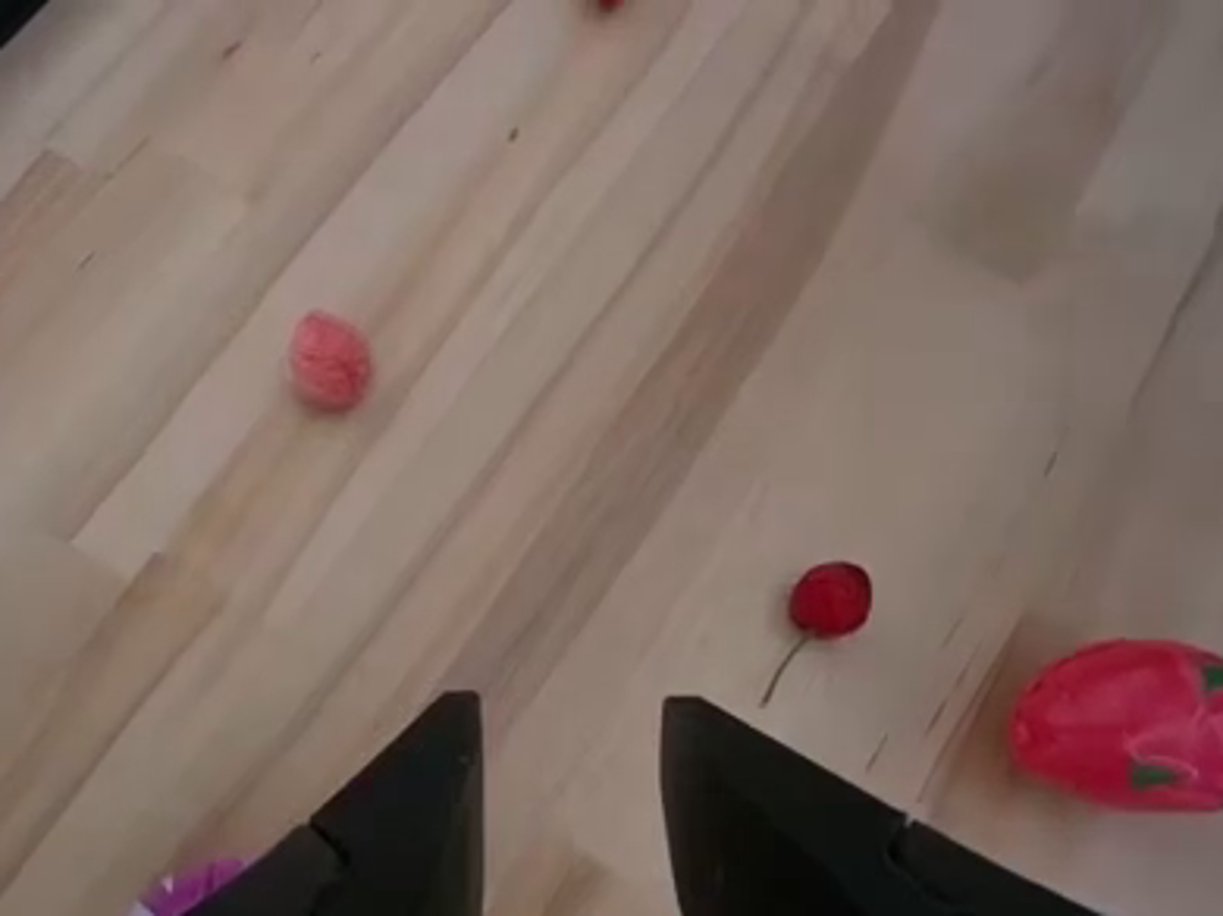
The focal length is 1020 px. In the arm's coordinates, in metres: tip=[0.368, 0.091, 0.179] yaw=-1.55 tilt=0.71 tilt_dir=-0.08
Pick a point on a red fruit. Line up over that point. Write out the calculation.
Red fruit: at (1152, 726)
Spot straight below the gripper: (467, 872)
Error right in the picture ≈ 0.175 m
Error up in the picture ≈ 0.032 m
Picture right, in the arm's axes = (cos(yaw), sin(yaw)) = (cos(-1.55), sin(-1.55)) = (0.021, -1.000)
Picture up, in the arm's axes = (-sin(yaw), cos(yaw)) = (1.000, 0.021)
Move = error right × picture right + error up × picture up = 0.175 × (0.021, -1.000) + 0.032 × (1.000, 0.021) = (0.036, -0.174) m
Target = tip + move = (0.368, 0.091) + (0.036, -0.174) = (0.404, -0.083) m
Length of the move = √(0.036² + (-0.174)²) = 0.178 m
Lined up before moving (within 0.02 m)? 0.178 ≥ 0.02, so no
